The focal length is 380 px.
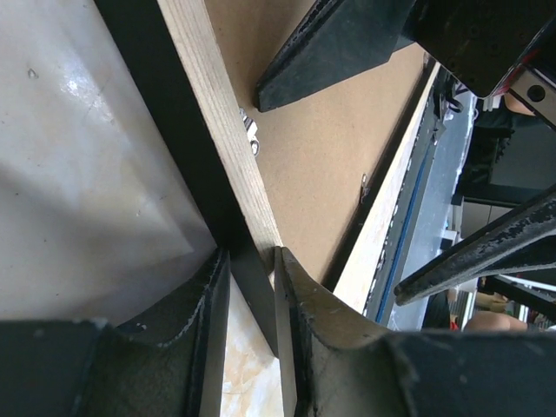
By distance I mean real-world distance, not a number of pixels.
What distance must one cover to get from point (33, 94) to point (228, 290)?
0.325 ft

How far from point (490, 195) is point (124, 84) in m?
4.788

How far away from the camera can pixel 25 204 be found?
0.081 meters

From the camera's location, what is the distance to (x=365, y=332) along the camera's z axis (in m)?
0.072

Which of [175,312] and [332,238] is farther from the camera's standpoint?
[332,238]

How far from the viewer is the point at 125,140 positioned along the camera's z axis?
0.101m

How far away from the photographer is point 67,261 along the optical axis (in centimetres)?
9.2

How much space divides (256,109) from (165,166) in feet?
0.155

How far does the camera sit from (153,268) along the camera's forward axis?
0.119 meters

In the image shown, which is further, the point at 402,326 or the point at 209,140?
the point at 402,326

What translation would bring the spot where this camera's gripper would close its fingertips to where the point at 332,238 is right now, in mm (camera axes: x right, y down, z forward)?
(44, -1, 88)

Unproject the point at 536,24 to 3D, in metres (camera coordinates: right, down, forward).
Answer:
(0.080, -0.057, 0.122)

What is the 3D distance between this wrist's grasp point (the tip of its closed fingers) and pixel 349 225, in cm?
12.7

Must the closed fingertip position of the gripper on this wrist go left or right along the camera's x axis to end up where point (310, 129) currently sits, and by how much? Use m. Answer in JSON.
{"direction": "right", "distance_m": 0.027}

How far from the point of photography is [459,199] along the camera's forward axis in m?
0.959

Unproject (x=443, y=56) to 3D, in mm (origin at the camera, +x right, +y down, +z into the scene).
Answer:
(65, -60, 153)

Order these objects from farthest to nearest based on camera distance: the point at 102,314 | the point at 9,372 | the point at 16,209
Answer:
the point at 102,314 → the point at 16,209 → the point at 9,372

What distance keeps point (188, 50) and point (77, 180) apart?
0.139 feet

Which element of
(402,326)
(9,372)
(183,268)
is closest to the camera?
(9,372)

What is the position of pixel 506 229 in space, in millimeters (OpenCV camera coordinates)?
(56, 5, 96)

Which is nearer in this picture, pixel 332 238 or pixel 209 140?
pixel 209 140

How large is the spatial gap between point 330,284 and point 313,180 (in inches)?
2.89

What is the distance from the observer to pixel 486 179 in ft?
14.463

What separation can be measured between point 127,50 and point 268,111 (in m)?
0.068

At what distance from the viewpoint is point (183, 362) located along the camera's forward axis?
60 millimetres

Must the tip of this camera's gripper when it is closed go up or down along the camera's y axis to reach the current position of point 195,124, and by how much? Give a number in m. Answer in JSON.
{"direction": "up", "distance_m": 0.042}

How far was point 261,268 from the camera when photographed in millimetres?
145
